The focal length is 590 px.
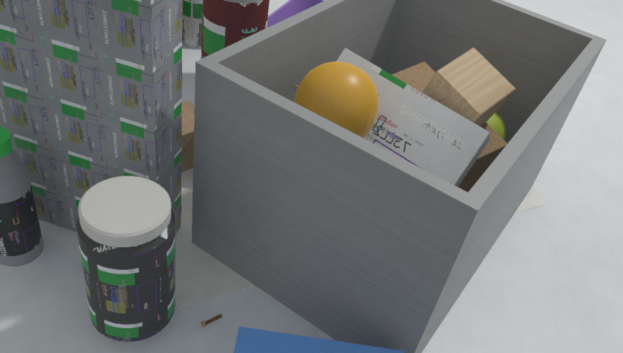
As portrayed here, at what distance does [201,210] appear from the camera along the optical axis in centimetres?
59.9

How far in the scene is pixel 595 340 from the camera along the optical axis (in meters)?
0.62

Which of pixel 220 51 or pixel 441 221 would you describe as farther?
pixel 220 51

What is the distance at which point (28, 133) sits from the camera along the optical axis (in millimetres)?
555

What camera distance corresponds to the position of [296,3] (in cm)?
106.6

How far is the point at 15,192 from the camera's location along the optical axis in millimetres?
530

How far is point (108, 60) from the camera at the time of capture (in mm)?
477

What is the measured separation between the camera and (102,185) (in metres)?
0.48

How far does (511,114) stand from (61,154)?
531 millimetres

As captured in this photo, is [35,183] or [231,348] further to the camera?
[35,183]

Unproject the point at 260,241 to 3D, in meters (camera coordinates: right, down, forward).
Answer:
(-0.049, 0.062, 0.565)

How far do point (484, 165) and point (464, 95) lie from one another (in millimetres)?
91

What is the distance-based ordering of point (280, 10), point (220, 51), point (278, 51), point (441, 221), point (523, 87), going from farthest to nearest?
point (280, 10) > point (523, 87) > point (278, 51) > point (220, 51) > point (441, 221)

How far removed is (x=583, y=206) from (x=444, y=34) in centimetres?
29.3

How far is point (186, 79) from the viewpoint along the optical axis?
0.88m

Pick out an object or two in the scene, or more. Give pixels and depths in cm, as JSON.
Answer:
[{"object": "jar", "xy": [128, 257], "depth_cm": 46.0}, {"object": "cube", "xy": [470, 87], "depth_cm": 58.4}]

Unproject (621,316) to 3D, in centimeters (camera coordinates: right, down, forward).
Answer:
(33.9, 15.3, 64.7)

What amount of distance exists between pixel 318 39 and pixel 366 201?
242 mm
